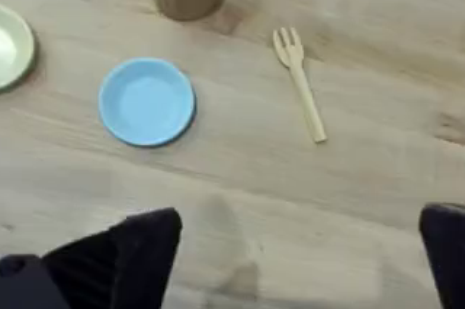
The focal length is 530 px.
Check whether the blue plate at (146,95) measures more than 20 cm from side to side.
No.
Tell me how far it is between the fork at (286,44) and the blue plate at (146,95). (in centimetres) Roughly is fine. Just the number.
13
